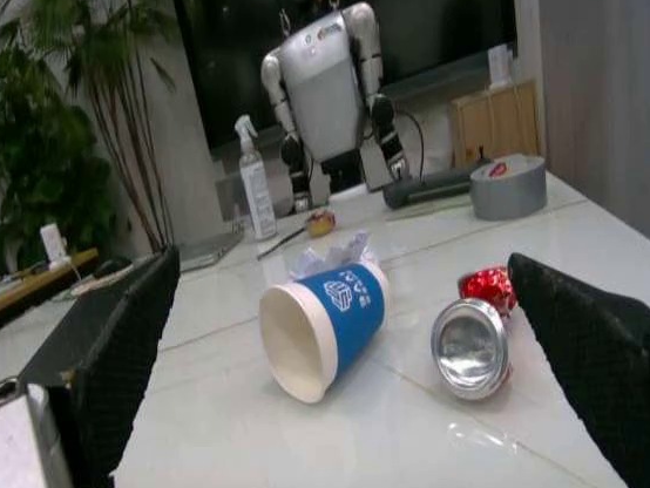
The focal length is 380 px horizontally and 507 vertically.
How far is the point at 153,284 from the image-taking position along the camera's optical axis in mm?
99

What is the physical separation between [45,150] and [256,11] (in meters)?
1.646

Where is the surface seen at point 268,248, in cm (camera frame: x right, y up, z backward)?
(-12.5, -0.6, -83.3)

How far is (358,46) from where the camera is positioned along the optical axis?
1.040 m

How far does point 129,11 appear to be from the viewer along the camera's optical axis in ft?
8.144

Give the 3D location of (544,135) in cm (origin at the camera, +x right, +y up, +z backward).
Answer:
(117.4, 43.5, -209.1)

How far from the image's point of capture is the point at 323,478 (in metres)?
0.264

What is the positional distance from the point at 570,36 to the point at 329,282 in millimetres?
1796

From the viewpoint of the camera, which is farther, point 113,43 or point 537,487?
point 113,43

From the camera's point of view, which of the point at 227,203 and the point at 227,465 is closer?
the point at 227,465

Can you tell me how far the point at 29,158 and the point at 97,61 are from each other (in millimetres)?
723

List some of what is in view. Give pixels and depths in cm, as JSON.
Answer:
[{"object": "can", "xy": [476, 338], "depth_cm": 28.3}, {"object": "cup", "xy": [324, 329], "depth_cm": 31.7}]

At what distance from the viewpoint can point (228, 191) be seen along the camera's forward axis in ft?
7.468

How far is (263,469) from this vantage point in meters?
0.286

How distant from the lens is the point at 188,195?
2.906m

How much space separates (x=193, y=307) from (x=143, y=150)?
99.58 inches

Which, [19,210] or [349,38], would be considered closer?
[349,38]

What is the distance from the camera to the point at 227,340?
496mm
